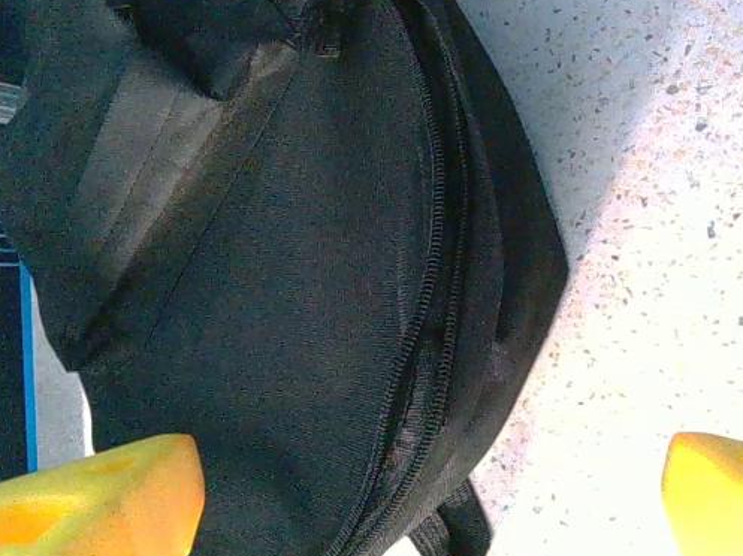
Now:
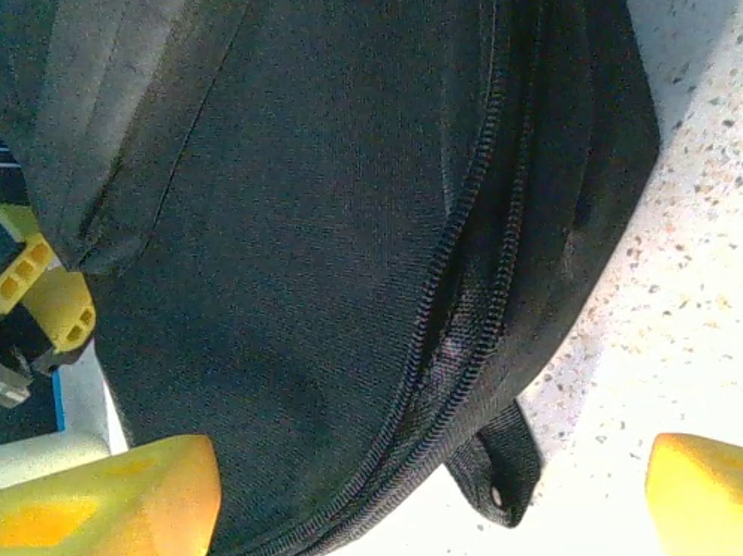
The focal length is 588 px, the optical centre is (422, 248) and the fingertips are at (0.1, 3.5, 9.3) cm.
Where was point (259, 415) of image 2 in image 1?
[246, 500]
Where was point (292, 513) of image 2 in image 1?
out of view
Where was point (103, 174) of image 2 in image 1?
[111, 288]
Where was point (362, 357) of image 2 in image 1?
[335, 447]
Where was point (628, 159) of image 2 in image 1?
[542, 285]
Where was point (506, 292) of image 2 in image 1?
[446, 388]
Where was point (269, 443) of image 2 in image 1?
[256, 523]
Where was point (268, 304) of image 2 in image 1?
[254, 404]
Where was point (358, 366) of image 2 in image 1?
[331, 455]
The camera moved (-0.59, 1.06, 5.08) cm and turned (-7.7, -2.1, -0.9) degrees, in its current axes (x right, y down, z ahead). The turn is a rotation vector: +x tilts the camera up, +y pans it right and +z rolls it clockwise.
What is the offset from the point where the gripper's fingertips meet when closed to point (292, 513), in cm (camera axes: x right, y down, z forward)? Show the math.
In image 1: out of view, so can't triangulate
Depth by eye ≈ 17.5 cm
Right of the camera = (x - centre x) * depth / focal length = (292 - 422) * 17.5 / 588 = -3.9 cm
Down from the camera = (y - centre y) * depth / focal length = (513 - 248) * 17.5 / 588 = 7.9 cm
Offset = (right, down, depth) - fingertips = (-3.9, 7.9, 17.5) - (0.1, 3.5, 9.3) = (-4.0, 4.4, 8.2) cm
Would the fingertips close on that exact spot? no
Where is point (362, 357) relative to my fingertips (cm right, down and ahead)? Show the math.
In image 1: (335, 447)
Lens distortion: small
With the camera's turn undone = (335, 447) rotated by (7.7, 2.1, 0.9) degrees = (357, 360)
Parallax in x = 357 - 362 = -5 px, too small to triangulate
Depth by eye ≈ 17.9 cm
Right of the camera = (x - centre x) * depth / focal length = (362 - 422) * 17.9 / 588 = -1.8 cm
Down from the camera = (y - centre y) * depth / focal length = (357 - 248) * 17.9 / 588 = 3.3 cm
Offset = (right, down, depth) - fingertips = (-1.8, 3.3, 17.9) - (0.1, 3.5, 9.3) = (-1.9, -0.2, 8.6) cm
Would the fingertips close on that exact spot? no
